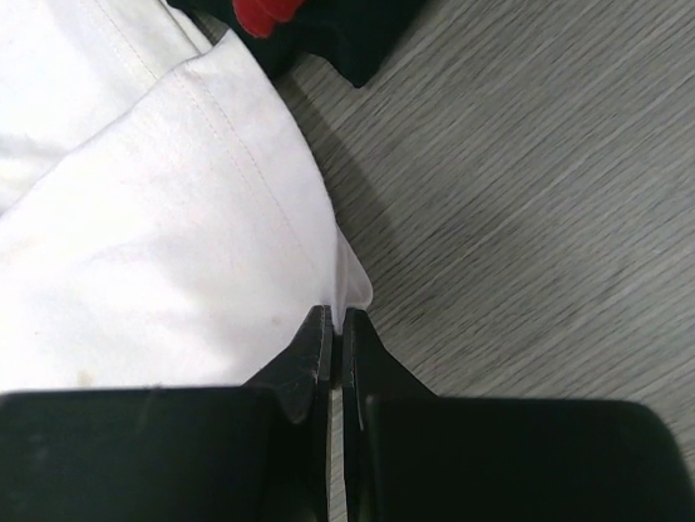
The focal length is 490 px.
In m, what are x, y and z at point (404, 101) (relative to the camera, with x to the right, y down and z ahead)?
(0.020, -0.056, 0.171)

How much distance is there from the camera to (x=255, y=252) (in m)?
0.17

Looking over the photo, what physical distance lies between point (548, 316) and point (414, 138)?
0.07 m

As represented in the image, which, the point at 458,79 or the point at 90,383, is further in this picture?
the point at 90,383

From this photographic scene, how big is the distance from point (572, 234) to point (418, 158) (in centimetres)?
5.6

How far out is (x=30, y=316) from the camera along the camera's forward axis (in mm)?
217

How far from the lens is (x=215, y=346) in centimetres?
18.3

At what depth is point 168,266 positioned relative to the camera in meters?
0.19

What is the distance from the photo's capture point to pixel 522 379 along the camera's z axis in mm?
163

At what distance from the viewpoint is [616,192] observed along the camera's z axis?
151 millimetres

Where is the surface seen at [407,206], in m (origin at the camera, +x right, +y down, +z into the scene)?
(0.021, -0.019, 0.173)

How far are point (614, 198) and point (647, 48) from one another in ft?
0.15

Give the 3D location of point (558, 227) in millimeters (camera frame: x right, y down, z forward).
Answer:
(68, -11, 157)

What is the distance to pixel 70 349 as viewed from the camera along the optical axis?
8.32 inches

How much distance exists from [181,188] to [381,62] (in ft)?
0.28

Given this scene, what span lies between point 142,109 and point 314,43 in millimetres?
72

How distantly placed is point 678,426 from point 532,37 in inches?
5.12

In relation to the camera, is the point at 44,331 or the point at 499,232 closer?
the point at 499,232

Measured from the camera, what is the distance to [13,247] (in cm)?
21.4

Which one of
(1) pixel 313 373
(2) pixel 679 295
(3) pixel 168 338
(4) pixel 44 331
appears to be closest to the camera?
(1) pixel 313 373

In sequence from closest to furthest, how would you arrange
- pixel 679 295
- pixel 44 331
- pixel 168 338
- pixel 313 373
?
pixel 313 373
pixel 679 295
pixel 168 338
pixel 44 331

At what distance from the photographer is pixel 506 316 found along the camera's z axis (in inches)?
6.45

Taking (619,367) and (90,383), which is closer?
(619,367)
